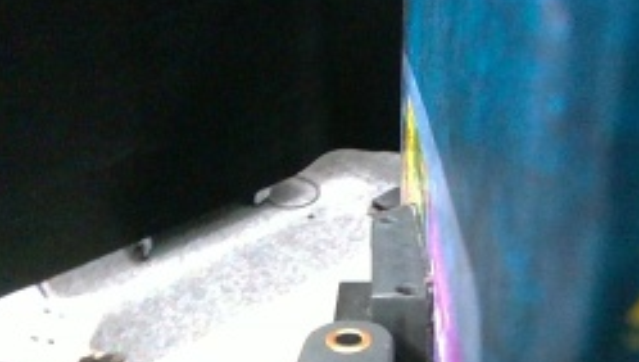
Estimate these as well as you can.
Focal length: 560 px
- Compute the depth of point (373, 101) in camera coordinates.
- 1.729 m
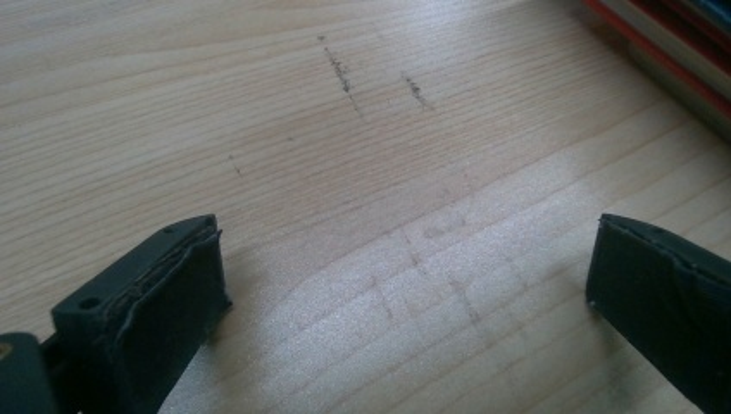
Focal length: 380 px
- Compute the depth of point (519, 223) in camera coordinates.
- 0.106 m
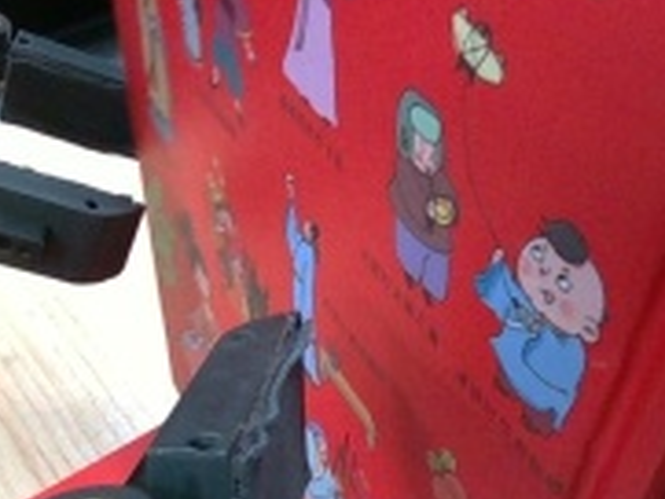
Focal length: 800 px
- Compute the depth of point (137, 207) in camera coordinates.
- 0.186 m
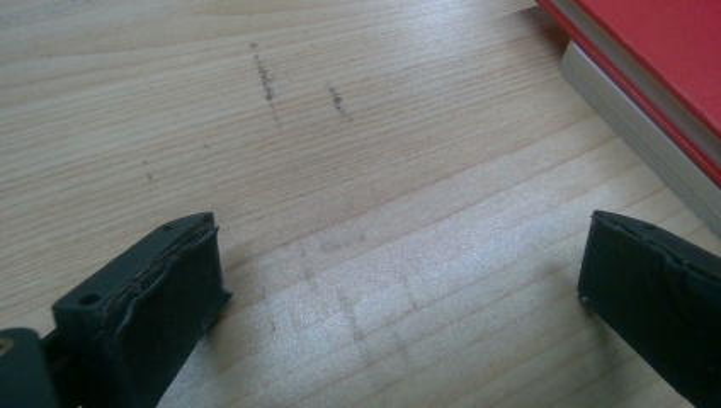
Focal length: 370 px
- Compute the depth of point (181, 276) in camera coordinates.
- 0.070 m
